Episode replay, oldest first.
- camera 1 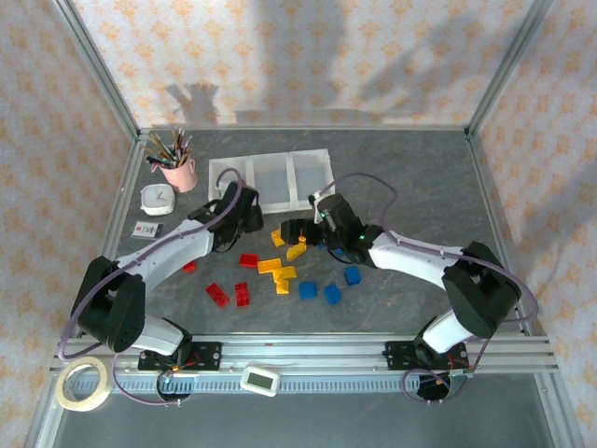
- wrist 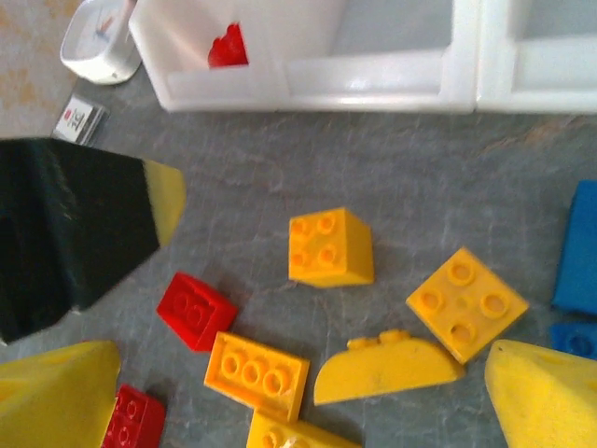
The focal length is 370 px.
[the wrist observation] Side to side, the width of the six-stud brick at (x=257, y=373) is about 33 millimetres.
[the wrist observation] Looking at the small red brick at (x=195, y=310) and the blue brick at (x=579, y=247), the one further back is the small red brick.
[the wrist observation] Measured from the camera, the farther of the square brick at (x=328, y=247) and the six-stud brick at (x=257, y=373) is the six-stud brick.
